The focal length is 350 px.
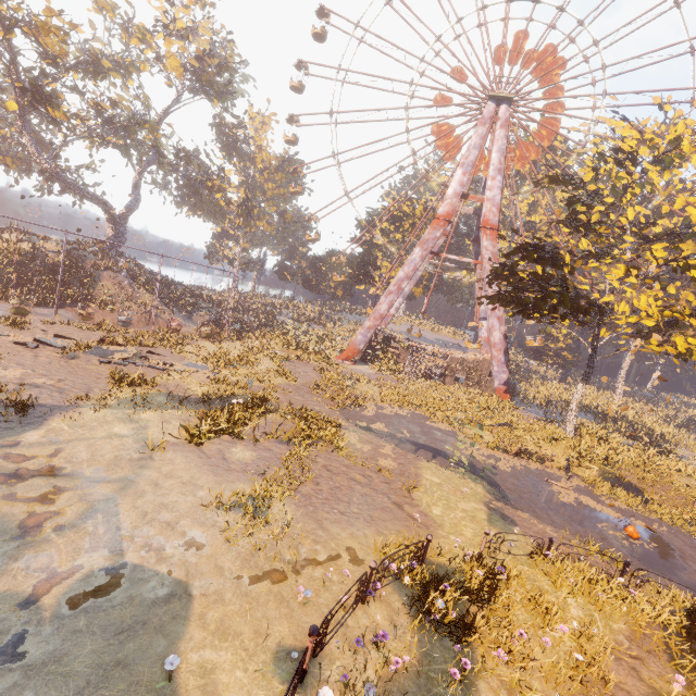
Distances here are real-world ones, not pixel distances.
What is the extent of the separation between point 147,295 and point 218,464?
96.3 feet

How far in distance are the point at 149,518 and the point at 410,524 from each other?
22.7 feet

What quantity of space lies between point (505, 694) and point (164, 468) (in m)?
9.45

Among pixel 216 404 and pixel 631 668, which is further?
pixel 216 404

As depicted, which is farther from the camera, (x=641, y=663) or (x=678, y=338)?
(x=678, y=338)

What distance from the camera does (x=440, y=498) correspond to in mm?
12195

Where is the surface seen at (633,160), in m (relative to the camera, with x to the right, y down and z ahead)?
(14.51, -9.53, 17.69)

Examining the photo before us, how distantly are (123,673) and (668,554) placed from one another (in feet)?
58.7

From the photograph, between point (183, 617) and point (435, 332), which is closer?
point (183, 617)

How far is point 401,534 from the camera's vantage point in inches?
366

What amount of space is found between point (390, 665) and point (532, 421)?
2554 cm

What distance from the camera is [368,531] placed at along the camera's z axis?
9547 millimetres

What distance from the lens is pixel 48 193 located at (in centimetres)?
3712

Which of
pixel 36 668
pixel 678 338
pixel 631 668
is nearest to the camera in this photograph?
pixel 36 668

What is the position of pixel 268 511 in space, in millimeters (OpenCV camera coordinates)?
(-2105, 4310, 9164)

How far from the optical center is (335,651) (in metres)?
6.09

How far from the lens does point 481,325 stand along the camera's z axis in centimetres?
3522

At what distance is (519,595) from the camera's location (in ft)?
27.5

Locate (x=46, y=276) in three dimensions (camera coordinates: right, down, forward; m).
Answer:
(-24.80, -5.85, 28.59)

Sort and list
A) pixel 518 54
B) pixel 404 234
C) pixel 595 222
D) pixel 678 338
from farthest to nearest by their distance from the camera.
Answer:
pixel 404 234 > pixel 518 54 > pixel 595 222 > pixel 678 338

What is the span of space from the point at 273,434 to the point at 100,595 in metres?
7.66

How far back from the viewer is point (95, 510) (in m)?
7.99

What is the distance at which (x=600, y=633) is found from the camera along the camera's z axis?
745cm
